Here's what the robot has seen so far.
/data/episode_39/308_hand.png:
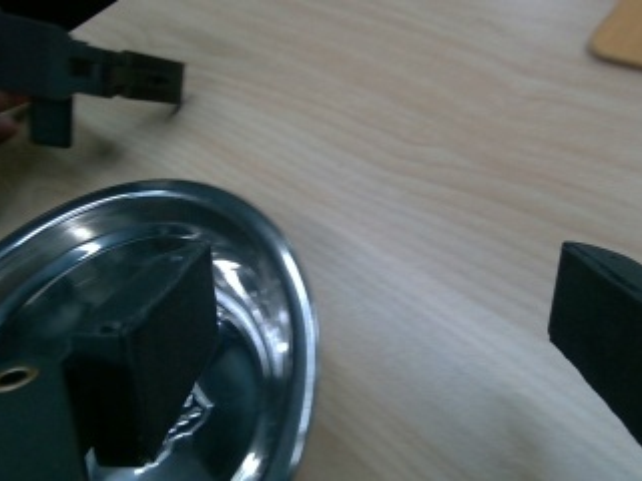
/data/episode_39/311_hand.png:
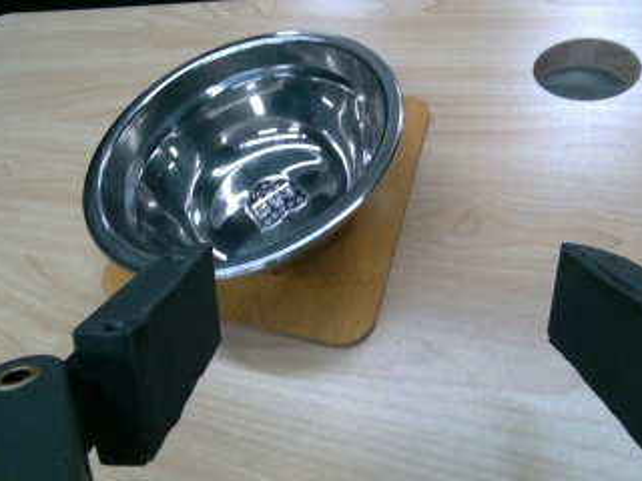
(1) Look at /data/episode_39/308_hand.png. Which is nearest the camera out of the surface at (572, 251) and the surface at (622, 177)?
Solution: the surface at (572, 251)
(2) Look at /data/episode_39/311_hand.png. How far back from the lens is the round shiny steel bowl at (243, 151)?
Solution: about 22.4cm
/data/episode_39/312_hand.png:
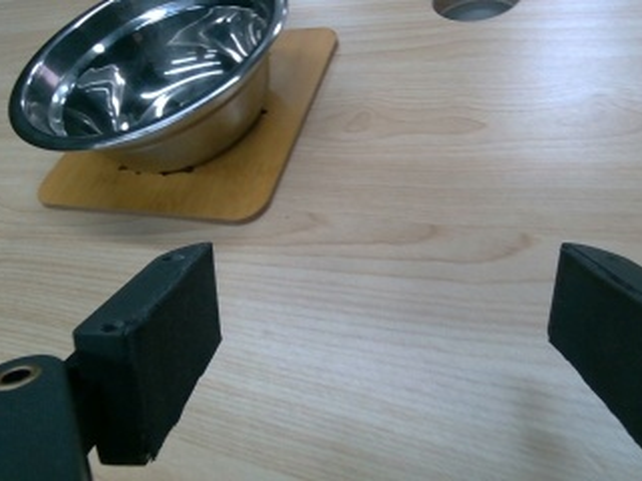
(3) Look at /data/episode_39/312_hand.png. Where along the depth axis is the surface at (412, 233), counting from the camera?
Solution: about 16.9cm
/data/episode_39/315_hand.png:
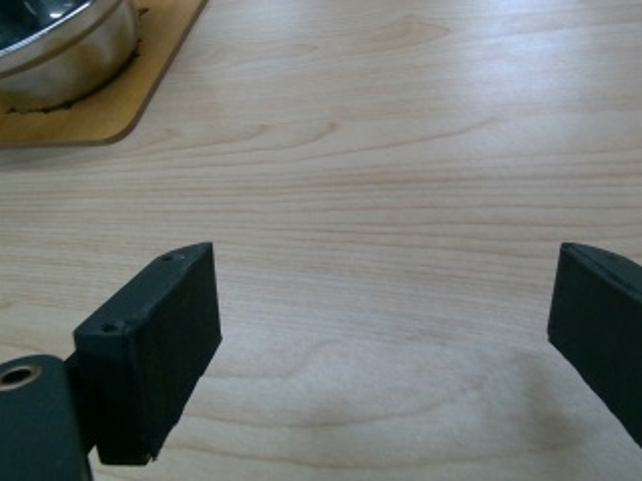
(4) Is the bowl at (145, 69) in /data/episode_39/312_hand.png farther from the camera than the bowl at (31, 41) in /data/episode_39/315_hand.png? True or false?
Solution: true
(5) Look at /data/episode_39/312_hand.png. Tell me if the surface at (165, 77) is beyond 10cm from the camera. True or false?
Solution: true
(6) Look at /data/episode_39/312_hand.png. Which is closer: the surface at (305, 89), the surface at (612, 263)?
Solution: the surface at (612, 263)
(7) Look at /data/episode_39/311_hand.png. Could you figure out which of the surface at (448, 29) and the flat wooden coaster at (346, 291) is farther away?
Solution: the surface at (448, 29)
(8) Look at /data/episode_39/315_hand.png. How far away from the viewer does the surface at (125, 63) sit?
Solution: about 25.8cm
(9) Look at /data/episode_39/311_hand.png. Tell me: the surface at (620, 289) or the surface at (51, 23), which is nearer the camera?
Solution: the surface at (620, 289)
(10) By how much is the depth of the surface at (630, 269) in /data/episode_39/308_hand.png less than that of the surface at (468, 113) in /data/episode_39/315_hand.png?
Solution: 9.8cm
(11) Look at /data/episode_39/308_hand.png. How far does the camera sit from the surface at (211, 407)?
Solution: about 14.6cm
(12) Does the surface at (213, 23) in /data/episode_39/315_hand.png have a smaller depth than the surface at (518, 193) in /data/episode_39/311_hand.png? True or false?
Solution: false
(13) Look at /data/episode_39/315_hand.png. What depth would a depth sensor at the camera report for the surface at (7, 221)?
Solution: about 21.4cm
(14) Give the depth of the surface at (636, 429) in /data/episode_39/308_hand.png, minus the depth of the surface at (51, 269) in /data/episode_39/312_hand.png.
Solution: -14.5cm
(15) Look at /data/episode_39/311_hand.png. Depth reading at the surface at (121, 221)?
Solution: about 18.2cm
